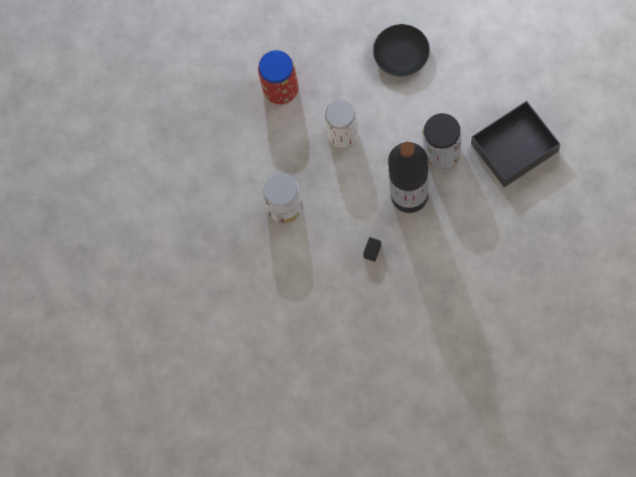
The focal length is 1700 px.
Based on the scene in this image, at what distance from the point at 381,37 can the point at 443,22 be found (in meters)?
0.16

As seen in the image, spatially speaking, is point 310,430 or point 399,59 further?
point 399,59

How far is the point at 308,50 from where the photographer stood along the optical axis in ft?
13.42

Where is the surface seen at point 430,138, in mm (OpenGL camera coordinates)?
(255, 226, -3850)

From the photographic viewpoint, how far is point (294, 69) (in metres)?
3.95

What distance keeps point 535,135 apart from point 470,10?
0.36 metres

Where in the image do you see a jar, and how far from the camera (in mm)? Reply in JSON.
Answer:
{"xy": [341, 123], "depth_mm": 3889}

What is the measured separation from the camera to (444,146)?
384.3 centimetres

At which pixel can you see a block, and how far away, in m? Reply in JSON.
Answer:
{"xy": [372, 249], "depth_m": 3.891}

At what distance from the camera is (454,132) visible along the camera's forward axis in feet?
12.63

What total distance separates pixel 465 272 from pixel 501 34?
601 millimetres

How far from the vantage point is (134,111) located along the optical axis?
4073mm

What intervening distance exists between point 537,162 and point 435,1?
1.591 feet

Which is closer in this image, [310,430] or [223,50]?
[310,430]

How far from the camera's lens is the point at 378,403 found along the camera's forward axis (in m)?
3.82

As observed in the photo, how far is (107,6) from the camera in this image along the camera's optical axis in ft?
13.66

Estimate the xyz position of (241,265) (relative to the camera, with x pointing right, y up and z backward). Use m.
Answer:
(-0.176, -0.063, -3.939)

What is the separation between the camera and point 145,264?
395.5 centimetres
